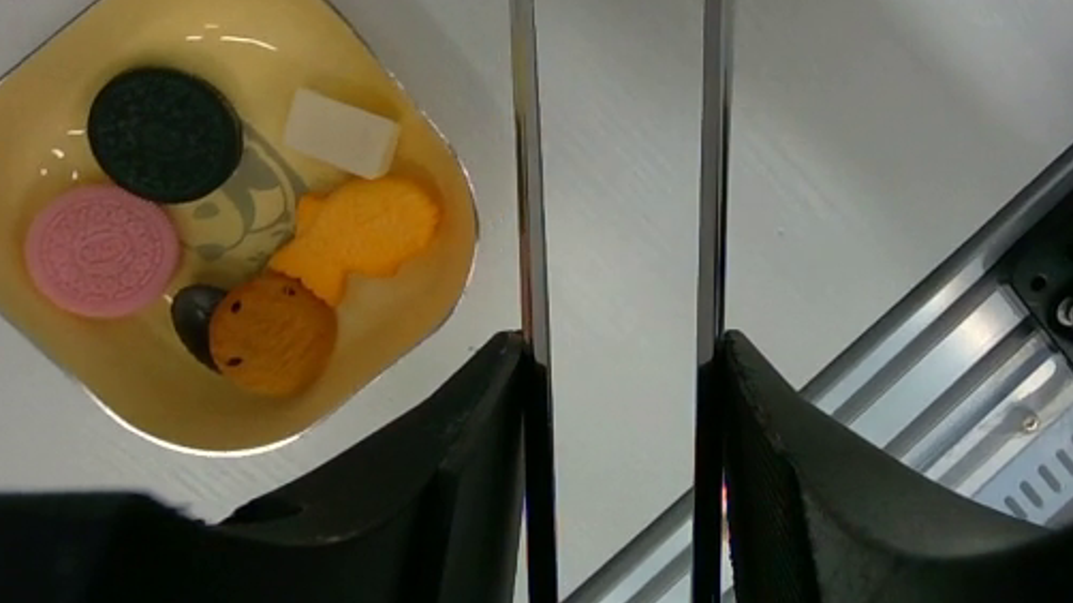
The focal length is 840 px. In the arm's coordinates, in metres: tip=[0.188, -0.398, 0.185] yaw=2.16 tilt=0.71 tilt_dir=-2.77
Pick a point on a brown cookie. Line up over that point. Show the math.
Brown cookie: at (272, 334)
Where the gripper would land: (539, 216)
Gap right in the image ≈ -0.095 m
Gap up in the image ≈ -0.036 m
Image right, in the arm's axes = (cos(yaw), sin(yaw)) = (cos(2.16), sin(2.16)) = (-0.556, 0.831)
Image up, in the arm's axes = (-sin(yaw), cos(yaw)) = (-0.831, -0.556)
Move = gap right × image right + gap up × image up = -0.095 × (-0.556, 0.831) + (-0.036) × (-0.831, -0.556) = (0.083, -0.059) m
Goal = tip + move = (0.188, -0.398) + (0.083, -0.059) = (0.271, -0.457) m
Distance to move = √(0.083² + (-0.059)²) = 0.102 m
Lined up to begin with (within 0.02 m)? 0.102 ≥ 0.02, so no
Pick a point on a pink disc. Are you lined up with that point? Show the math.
Pink disc: at (101, 253)
Where the gripper would land: (539, 216)
Gap right in the image ≈ -0.149 m
Gap up in the image ≈ -0.006 m
Image right, in the arm's axes = (cos(yaw), sin(yaw)) = (cos(2.16), sin(2.16)) = (-0.556, 0.831)
Image up, in the arm's axes = (-sin(yaw), cos(yaw)) = (-0.831, -0.556)
Move = gap right × image right + gap up × image up = -0.149 × (-0.556, 0.831) + (-0.006) × (-0.831, -0.556) = (0.088, -0.120) m
Goal = tip + move = (0.188, -0.398) + (0.088, -0.120) = (0.276, -0.518) m
Distance to move = √(0.088² + (-0.120)²) = 0.149 m
Lined up (within 0.02 m)? 0.149 ≥ 0.02, so no
